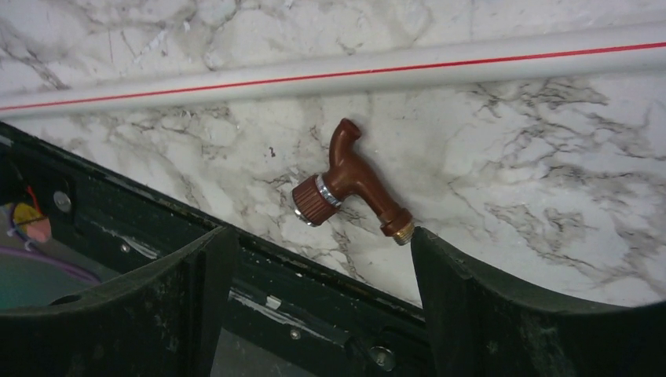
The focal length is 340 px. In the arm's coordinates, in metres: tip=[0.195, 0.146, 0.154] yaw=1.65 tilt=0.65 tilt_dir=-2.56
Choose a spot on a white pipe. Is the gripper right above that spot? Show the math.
White pipe: pixel (623, 49)
Going straight down, the gripper lands at: (389, 162)
Offset right in the image ≈ 0.134 m
Offset up in the image ≈ 0.079 m
Image right, in the arm's axes = (cos(yaw), sin(yaw)) = (cos(1.65), sin(1.65)) = (-0.079, 0.997)
Image up, in the arm's axes = (-sin(yaw), cos(yaw)) = (-0.997, -0.079)
Move = offset right * image right + offset up * image up = 0.134 * (-0.079, 0.997) + 0.079 * (-0.997, -0.079) = (-0.089, 0.127) m
Target = tip + move = (0.195, 0.146) + (-0.089, 0.127) = (0.106, 0.273) m
Distance to move = sqrt((-0.089)^2 + 0.127^2) = 0.155 m
Lined up (within 0.02 m)? 0.155 >= 0.02, so no
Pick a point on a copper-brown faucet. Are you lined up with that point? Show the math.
Copper-brown faucet: pixel (350, 178)
Going straight down, the gripper lands at: (389, 162)
Offset right in the image ≈ -0.025 m
Offset up in the image ≈ -0.010 m
Image right, in the arm's axes = (cos(yaw), sin(yaw)) = (cos(1.65), sin(1.65)) = (-0.079, 0.997)
Image up, in the arm's axes = (-sin(yaw), cos(yaw)) = (-0.997, -0.079)
Move = offset right * image right + offset up * image up = -0.025 * (-0.079, 0.997) + (-0.010) * (-0.997, -0.079) = (0.012, -0.024) m
Target = tip + move = (0.195, 0.146) + (0.012, -0.024) = (0.207, 0.122) m
Distance to move = sqrt(0.012^2 + (-0.024)^2) = 0.027 m
Lined up (within 0.02 m)? 0.027 >= 0.02, so no
